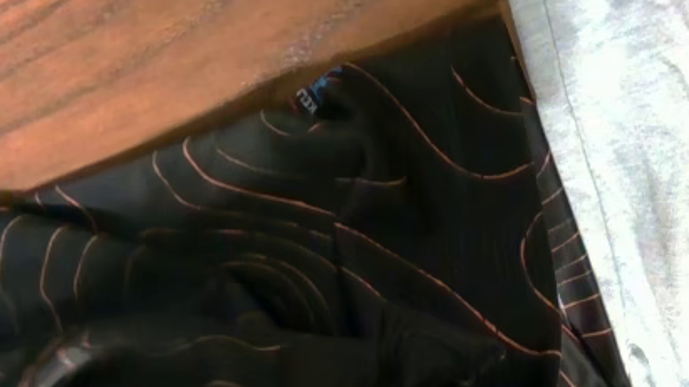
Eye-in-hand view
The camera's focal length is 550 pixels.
1. depth of the spot at (9, 215)
A: 0.104 m
B: 0.228 m
B
2. depth of the spot at (180, 218)
A: 0.138 m
B: 0.215 m
C: 0.089 m
D: 0.333 m
B
3. depth of the spot at (426, 7)
A: 0.178 m
B: 0.587 m
C: 0.324 m
A
4. depth of the spot at (332, 320)
A: 0.204 m
B: 0.307 m
A
5. depth of the spot at (440, 257)
A: 0.188 m
B: 0.086 m
C: 0.412 m
A
6. depth of the spot at (401, 54)
A: 0.182 m
B: 0.785 m
C: 0.378 m
A
7. What is the distance between the camera and the spot at (572, 218)?
A: 0.064 m
B: 0.037 m
C: 0.187 m
D: 0.109 m
C
8. Quick check: how far is the spot at (332, 320) from the spot at (401, 54)?
A: 0.184 m
B: 0.099 m
B
